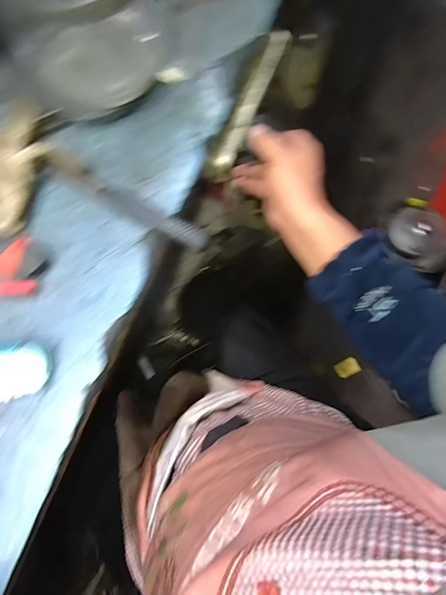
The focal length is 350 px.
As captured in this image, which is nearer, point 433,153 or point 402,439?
point 402,439

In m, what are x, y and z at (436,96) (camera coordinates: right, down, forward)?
(0.839, -0.794, 1.393)

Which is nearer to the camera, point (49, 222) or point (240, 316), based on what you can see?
point (49, 222)

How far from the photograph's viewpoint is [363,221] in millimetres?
1299

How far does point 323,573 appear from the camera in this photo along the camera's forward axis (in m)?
0.208

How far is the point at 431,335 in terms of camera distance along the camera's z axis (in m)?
0.367

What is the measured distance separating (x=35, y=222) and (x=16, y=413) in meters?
0.193

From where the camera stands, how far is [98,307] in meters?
0.348

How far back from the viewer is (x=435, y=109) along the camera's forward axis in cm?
140.0

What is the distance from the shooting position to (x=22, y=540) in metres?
0.304

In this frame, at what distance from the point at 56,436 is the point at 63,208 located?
0.754ft

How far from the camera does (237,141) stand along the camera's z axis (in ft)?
1.442

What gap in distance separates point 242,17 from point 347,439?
51.0 cm

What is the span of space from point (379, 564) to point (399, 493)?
5.6 centimetres

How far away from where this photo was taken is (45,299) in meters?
0.348

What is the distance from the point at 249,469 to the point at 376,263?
26.1cm

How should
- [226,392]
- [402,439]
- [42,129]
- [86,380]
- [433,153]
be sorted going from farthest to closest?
1. [433,153]
2. [226,392]
3. [42,129]
4. [86,380]
5. [402,439]

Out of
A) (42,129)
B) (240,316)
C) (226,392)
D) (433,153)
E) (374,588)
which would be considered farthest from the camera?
(433,153)

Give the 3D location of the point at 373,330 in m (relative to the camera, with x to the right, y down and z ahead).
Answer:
(0.169, 0.037, 0.395)

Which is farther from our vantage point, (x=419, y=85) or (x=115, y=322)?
(x=419, y=85)

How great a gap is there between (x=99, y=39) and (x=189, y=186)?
19.7 cm

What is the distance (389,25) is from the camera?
1.399 meters

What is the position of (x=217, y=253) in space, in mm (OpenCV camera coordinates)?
(-21, -146, 1154)
